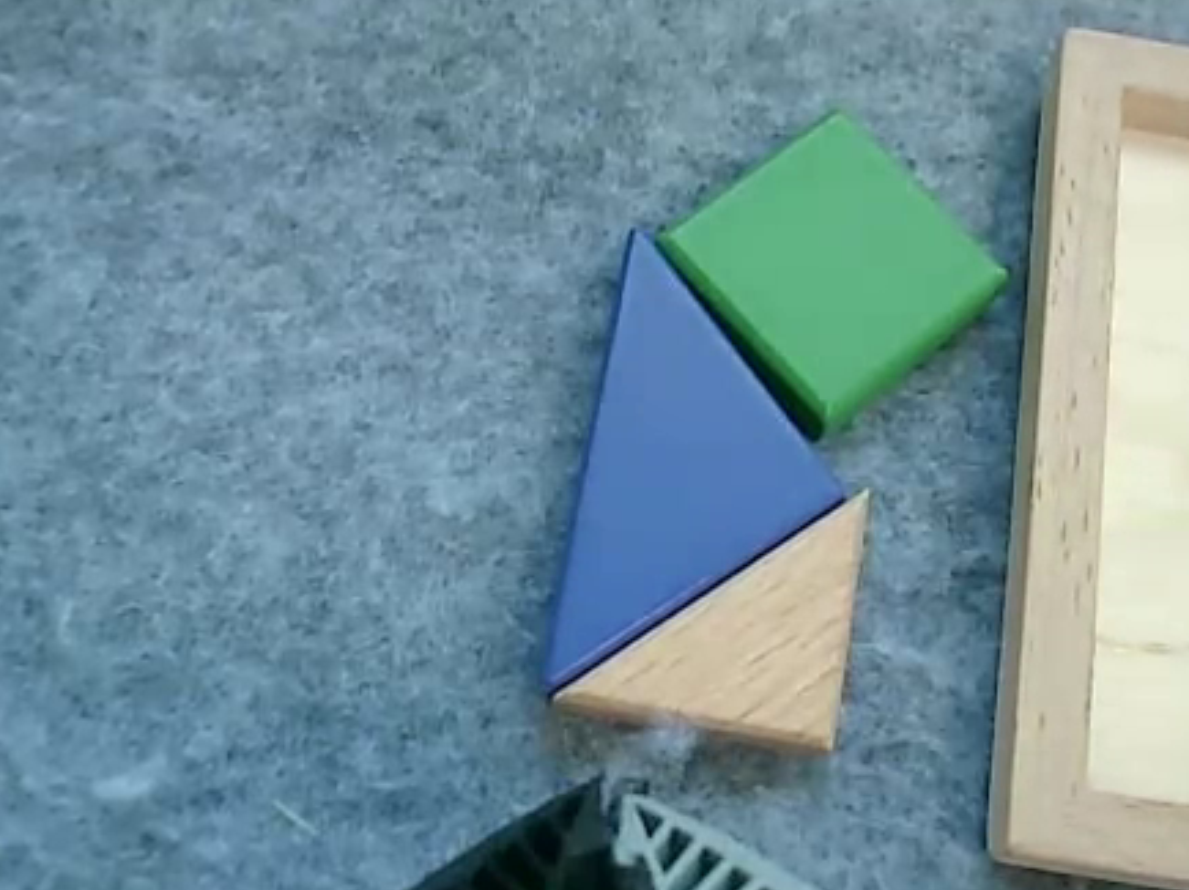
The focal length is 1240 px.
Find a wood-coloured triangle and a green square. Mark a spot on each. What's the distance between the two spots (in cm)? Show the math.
Wood-coloured triangle: pixel (746, 664), depth ≈ 14.5 cm
Green square: pixel (834, 264), depth ≈ 16.0 cm
Difference in the image plane ≈ 5.2 cm
Depth difference = 16.0 - 14.5 = 1.5 cm
Distance = sqrt(difference in the image plane^2 + depth difference^2) = sqrt(5.2^2 + 1.5^2) = 5.4 cm
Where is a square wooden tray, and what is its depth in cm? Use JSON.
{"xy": [1045, 480], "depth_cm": 16.0}
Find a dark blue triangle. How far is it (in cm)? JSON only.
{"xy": [680, 469], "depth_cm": 15.2}
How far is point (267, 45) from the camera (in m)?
0.168
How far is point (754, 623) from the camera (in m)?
0.147
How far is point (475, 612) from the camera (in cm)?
14.9
